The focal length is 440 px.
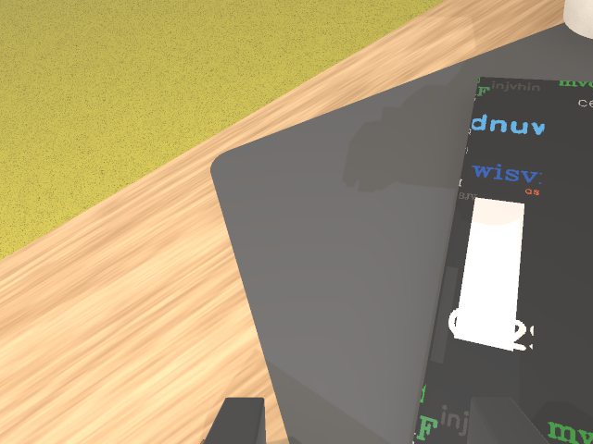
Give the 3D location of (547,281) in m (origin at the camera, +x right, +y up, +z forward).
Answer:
(0.102, -0.024, 0.175)

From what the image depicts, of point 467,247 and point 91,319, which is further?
point 91,319

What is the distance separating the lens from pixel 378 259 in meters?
0.211

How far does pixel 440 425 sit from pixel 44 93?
2134 mm

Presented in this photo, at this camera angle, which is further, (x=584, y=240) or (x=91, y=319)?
(x=91, y=319)

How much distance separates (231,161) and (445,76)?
0.480ft

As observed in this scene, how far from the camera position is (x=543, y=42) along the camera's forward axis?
10.96 inches

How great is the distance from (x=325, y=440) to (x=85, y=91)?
197.1cm

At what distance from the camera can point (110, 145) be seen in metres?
1.587

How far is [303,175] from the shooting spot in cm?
25.4

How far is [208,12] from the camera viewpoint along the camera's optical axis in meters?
2.017

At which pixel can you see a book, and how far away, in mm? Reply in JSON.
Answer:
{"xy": [578, 265], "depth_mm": 176}

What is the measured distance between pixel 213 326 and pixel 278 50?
1679 mm

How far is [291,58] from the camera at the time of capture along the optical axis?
5.502 feet

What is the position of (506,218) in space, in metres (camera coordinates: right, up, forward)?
(0.095, 0.001, 0.195)

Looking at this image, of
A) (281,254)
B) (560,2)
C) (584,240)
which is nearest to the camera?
(584,240)

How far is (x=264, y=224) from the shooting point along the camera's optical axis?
0.783 feet

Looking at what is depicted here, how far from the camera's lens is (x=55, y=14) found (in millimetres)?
2324
